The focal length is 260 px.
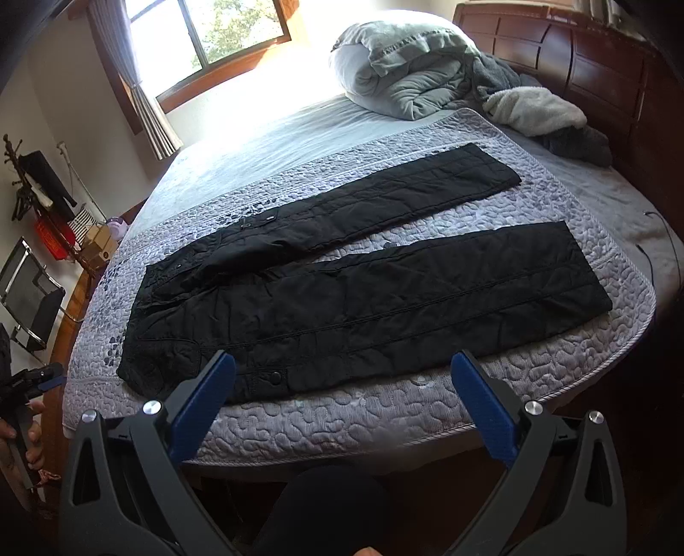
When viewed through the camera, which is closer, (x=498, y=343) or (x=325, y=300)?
(x=498, y=343)

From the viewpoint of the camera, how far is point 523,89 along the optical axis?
0.510m

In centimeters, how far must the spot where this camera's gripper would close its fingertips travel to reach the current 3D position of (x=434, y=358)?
22.7

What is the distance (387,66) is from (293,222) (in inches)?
28.70

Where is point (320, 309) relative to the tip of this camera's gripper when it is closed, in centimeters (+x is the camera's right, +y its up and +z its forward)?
(-3.6, -0.7, 26.3)

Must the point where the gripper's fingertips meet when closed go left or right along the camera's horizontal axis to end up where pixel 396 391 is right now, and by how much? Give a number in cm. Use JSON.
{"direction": "right", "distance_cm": 6.6}

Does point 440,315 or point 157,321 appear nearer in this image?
point 440,315

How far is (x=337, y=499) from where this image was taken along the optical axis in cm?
22.4

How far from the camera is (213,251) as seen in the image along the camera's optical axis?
541mm

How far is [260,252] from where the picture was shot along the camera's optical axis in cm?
46.5

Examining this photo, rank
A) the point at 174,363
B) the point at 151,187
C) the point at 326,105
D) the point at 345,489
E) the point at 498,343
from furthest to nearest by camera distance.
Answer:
the point at 151,187 → the point at 326,105 → the point at 174,363 → the point at 498,343 → the point at 345,489

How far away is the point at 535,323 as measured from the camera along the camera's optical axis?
0.298 metres

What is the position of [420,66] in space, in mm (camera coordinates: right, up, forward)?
(295, 825, 731)

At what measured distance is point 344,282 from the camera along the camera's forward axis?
1.339ft

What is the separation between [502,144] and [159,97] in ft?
8.107

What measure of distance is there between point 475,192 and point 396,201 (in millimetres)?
173

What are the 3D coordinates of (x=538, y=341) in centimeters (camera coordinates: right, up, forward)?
(27.4, -8.7, 28.8)

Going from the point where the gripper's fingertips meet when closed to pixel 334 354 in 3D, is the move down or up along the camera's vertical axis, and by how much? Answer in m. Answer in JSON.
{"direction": "down", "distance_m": 0.064}

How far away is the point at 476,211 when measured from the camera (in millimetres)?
449

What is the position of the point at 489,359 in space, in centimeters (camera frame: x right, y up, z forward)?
(19.3, -10.5, 29.8)

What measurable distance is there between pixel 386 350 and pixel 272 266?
0.845 ft

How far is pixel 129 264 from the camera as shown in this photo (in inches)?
26.43

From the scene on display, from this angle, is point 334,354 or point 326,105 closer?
point 334,354

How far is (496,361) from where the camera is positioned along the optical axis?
0.294 metres

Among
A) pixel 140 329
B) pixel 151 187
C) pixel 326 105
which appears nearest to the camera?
pixel 140 329

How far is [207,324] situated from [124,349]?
0.249 meters

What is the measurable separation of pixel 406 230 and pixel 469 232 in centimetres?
11.4
